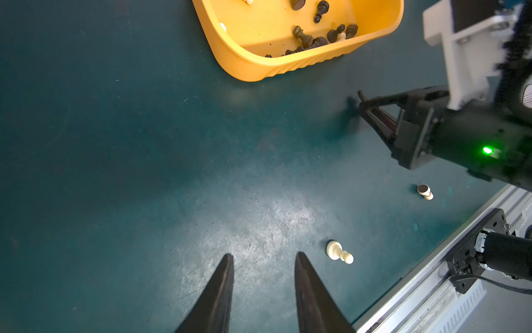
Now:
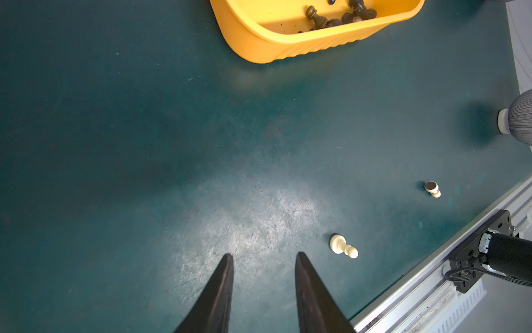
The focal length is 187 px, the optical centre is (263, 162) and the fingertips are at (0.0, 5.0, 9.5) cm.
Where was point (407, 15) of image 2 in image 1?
[387, 31]
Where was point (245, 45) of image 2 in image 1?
[236, 66]
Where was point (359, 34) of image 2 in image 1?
[343, 50]
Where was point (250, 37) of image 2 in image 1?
[239, 61]
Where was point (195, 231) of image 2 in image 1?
[194, 244]
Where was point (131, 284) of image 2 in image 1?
[133, 299]
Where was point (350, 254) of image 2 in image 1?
[346, 260]
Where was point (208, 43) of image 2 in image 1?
[202, 66]
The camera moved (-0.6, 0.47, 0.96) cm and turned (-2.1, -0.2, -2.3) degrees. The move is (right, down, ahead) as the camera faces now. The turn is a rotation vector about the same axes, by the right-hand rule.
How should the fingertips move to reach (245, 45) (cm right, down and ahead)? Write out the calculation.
Same point in image 1: (236, 66)
Lens distortion: small
With the camera's turn undone = (236, 66) rotated by (2.1, 0.2, 2.3) degrees = (240, 56)
Shift in y = 56 − 45 = 11 px
Pixels from centre = 56 − 162 = -106 px
Depth = (focal length × move down − pixels from centre × move ahead) ÷ shift = (187 × 0.47 − (-106) × 0.96) ÷ 11 = (87.89 − (-101.76)) ÷ 11 = 189.65 ÷ 11 = 17.2 cm
Right of the camera ≈ -1.7 cm
Down from the camera ≈ -10.1 cm
Offset = (right, down, depth) − fingertips = (-1.7, -10.1, 17.2) − (0.0, 5.0, 9.5) = (-1.7, -15.1, 7.7) cm
If I closed now, would that point be between the fingertips? no
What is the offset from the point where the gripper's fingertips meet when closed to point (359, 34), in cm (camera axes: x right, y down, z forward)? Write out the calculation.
Same point in image 1: (343, 50)
Lens distortion: small
With the camera's turn undone = (343, 50) rotated by (2.1, 0.2, 2.3) degrees = (350, 44)
Shift in y = 44 − 34 = 10 px
Pixels from centre = 44 − 162 = -118 px
Depth = (focal length × move down − pixels from centre × move ahead) ÷ shift = (187 × 0.47 − (-118) × 0.96) ÷ 10 = (87.89 − (-113.28)) ÷ 10 = 201.17 ÷ 10 = 20.1 cm
Right of the camera ≈ 10.3 cm
Down from the camera ≈ -12.9 cm
Offset = (right, down, depth) − fingertips = (10.3, -12.9, 20.1) − (0.0, 5.0, 9.5) = (10.3, -17.9, 10.6) cm
If I closed now, would that point be between the fingertips? no
